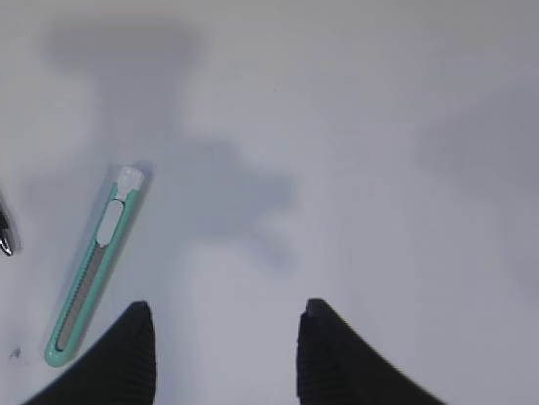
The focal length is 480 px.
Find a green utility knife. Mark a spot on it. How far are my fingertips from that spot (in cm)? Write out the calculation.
Where the fingertips would meet: pixel (224, 314), depth ~ 12.1 cm
Green utility knife: pixel (89, 281), depth ~ 29.1 cm
Ahead = object depth - fingertip depth = 29.1 - 12.1 = 17.0 cm
Right of the fingertips ~ -8.4 cm
Down from the fingertips ~ 1.6 cm
Distance = sqrt(ahead**2 + right**2 + down**2) = sqrt(17.0**2 + (-8.4)**2 + 1.6**2) = 19.0 cm
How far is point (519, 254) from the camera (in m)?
0.30
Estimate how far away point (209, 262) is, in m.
0.30
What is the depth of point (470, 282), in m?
0.30
